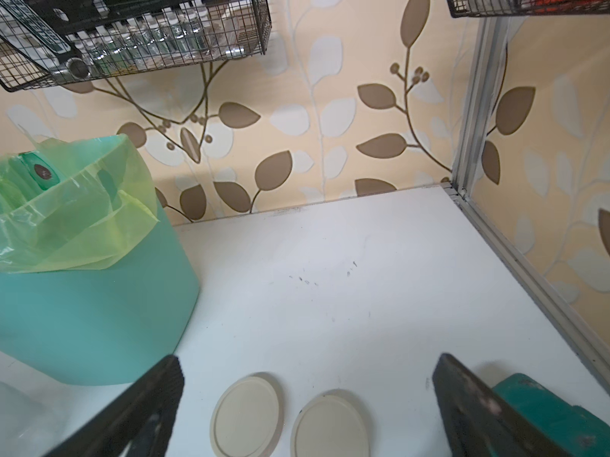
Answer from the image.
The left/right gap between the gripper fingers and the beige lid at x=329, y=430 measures 2.6 centimetres right.
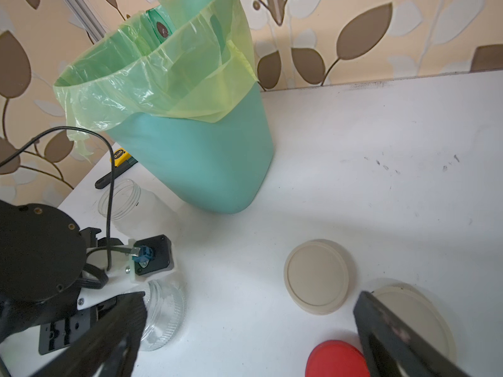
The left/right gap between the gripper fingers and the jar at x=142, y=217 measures 16.7 centimetres left.
